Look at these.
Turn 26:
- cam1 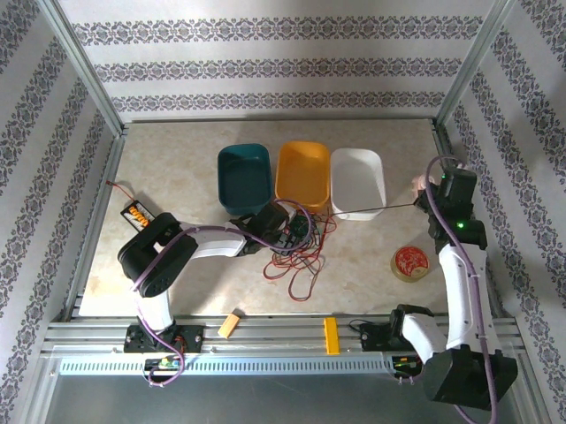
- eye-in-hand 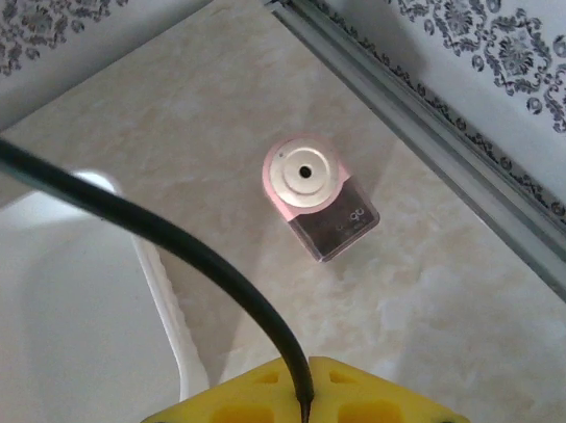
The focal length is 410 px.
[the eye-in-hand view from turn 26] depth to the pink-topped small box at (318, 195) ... 28 cm
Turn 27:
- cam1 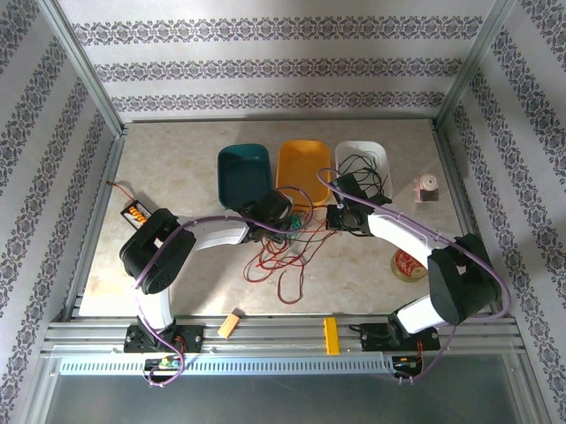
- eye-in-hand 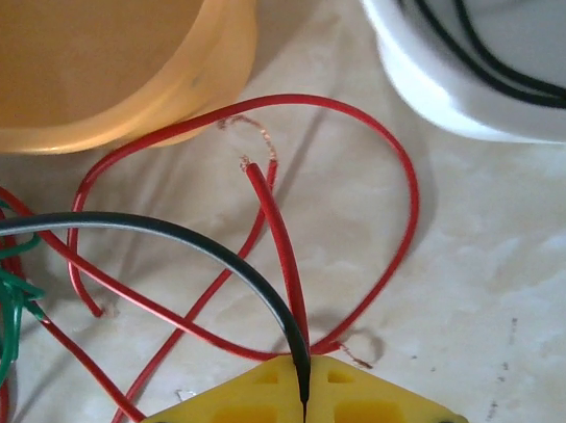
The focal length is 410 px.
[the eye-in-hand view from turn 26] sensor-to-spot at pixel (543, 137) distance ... 31 cm
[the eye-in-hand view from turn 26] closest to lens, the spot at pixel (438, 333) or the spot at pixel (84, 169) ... the spot at pixel (438, 333)
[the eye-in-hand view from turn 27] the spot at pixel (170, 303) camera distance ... 16 cm
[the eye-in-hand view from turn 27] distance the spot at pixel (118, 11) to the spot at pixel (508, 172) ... 16 cm
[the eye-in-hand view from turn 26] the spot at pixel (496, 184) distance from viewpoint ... 35 cm
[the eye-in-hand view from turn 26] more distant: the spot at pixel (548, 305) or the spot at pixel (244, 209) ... the spot at pixel (244, 209)
